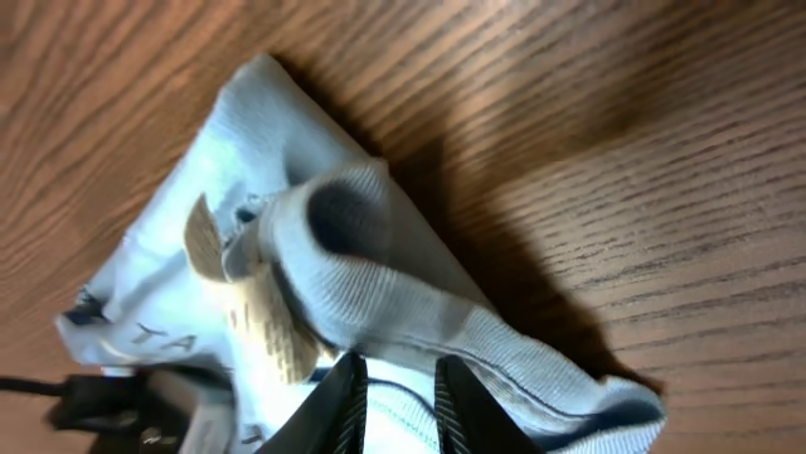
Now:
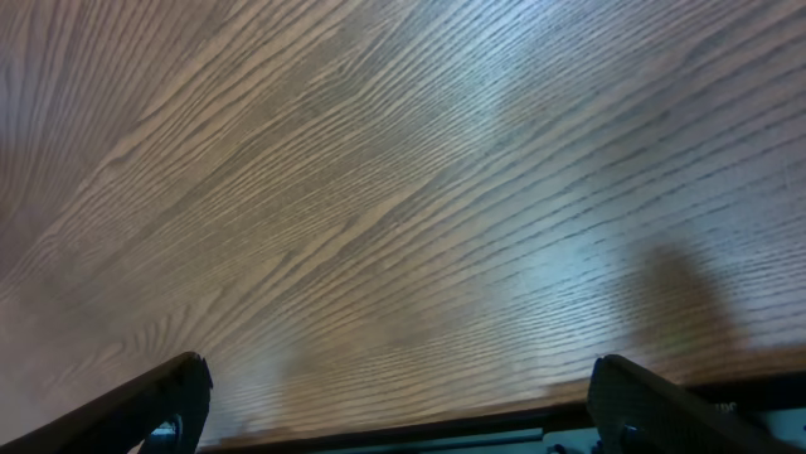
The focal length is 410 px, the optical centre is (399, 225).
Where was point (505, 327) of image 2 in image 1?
out of view
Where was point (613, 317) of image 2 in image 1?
out of view
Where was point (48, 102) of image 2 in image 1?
out of view
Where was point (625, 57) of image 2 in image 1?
[790, 192]
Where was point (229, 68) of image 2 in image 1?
[48, 118]
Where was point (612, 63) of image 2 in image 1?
[753, 200]
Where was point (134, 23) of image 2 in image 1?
out of view
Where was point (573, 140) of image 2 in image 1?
[637, 316]
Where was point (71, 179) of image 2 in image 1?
out of view
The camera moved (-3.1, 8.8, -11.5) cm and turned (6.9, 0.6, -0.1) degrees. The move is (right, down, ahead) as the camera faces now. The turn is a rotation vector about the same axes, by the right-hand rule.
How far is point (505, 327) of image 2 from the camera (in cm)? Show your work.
Same point in image 1: out of view, so can't triangulate
Depth by eye ≈ 30.0 cm
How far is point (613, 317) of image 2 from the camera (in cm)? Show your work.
Same point in image 1: out of view, so can't triangulate
Depth by eye ≈ 26.5 cm
